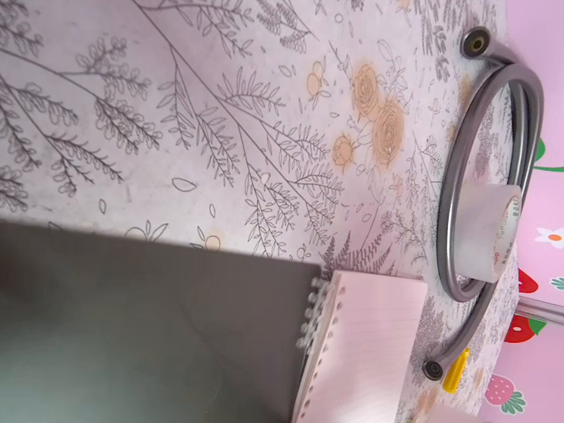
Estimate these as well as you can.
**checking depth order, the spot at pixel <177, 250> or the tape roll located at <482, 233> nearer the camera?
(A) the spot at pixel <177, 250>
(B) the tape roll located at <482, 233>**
(A) the spot at pixel <177, 250>

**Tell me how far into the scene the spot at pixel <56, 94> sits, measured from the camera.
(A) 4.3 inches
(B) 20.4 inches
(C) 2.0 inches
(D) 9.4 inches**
(A) 4.3 inches

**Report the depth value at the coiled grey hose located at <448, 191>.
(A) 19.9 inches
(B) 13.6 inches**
(B) 13.6 inches

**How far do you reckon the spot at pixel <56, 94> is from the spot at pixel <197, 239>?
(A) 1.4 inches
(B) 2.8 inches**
(B) 2.8 inches

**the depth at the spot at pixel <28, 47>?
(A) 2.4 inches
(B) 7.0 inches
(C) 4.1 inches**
(C) 4.1 inches

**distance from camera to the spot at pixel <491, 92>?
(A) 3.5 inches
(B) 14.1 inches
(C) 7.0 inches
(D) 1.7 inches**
(B) 14.1 inches

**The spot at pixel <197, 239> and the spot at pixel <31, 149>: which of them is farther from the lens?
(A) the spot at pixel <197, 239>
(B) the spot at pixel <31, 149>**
(A) the spot at pixel <197, 239>

